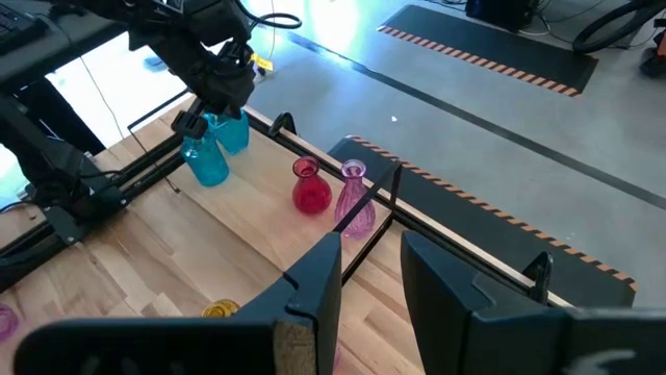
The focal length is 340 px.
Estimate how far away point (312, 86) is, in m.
2.29
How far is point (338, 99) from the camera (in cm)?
218.9
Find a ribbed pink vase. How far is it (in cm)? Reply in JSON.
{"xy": [359, 228], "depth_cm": 55.0}
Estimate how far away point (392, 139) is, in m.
1.96
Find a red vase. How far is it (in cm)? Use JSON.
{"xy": [310, 194], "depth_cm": 56.4}
